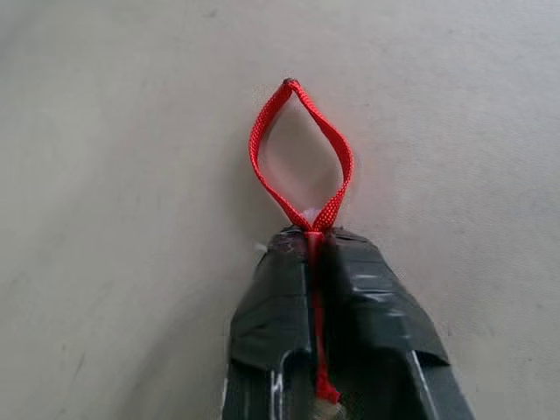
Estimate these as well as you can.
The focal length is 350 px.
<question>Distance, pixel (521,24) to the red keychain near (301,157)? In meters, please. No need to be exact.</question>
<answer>~0.09 m</answer>
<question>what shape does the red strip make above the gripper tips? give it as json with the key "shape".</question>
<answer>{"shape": "teardrop-like loop"}</answer>
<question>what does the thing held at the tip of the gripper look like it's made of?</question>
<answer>it looks like woven fabric ribbon or cord.</answer>
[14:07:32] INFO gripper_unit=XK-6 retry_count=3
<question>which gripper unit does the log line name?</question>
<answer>the log line names gripper unit XK-6.</answer>
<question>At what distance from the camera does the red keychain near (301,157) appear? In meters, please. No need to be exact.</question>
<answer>~0.11 m</answer>
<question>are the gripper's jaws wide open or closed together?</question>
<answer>they're closed together, pinching something between them.</answer>
